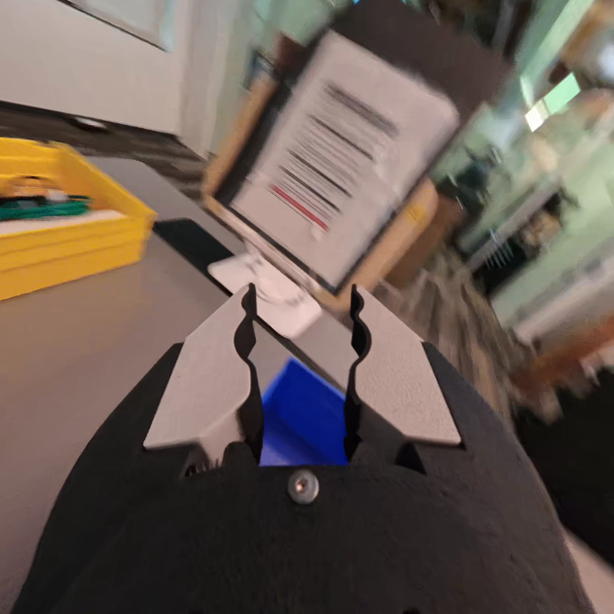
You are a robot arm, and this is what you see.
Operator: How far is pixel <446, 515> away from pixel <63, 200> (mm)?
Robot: About 549 millimetres.
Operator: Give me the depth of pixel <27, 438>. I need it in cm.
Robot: About 24.4 centimetres.
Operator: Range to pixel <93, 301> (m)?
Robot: About 0.371 metres.
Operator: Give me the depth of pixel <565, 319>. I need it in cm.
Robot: About 358.6 centimetres.
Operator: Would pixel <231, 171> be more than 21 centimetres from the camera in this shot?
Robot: Yes.
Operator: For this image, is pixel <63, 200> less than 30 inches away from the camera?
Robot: Yes.
